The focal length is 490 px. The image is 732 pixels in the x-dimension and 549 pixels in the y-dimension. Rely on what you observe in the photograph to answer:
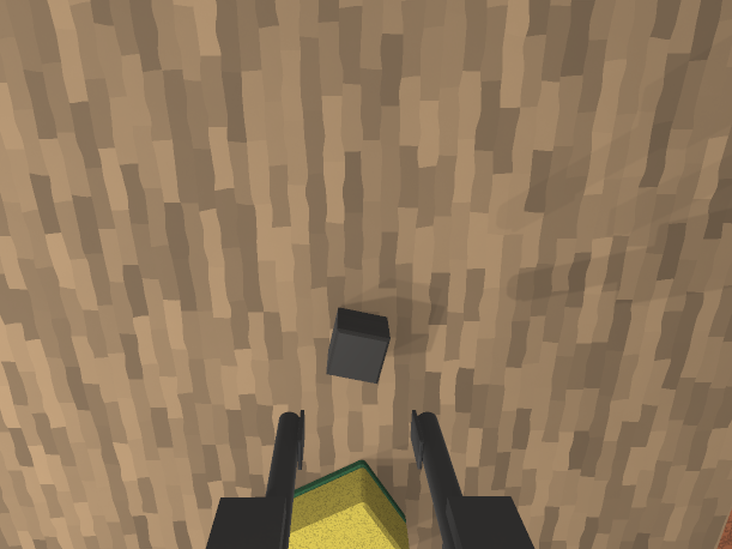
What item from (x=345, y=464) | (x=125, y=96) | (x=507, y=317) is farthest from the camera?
(x=345, y=464)

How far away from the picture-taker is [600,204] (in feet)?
0.804

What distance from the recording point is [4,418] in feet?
0.927

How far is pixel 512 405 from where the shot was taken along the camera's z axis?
0.287m

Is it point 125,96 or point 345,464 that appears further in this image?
point 345,464

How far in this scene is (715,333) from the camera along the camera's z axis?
0.273 metres

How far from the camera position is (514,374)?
0.280 metres

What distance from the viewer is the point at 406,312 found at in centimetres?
26.4

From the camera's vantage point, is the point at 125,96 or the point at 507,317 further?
the point at 507,317

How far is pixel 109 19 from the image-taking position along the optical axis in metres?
0.209

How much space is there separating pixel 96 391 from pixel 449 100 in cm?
24.9

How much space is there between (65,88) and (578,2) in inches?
8.97

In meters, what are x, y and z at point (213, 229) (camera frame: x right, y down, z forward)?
(-0.077, -0.022, 0.244)

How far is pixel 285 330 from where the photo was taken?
0.872 feet

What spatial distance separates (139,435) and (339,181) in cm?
19.5

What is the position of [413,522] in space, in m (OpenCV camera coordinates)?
(0.031, 0.161, 0.319)

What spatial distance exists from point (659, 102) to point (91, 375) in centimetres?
32.2
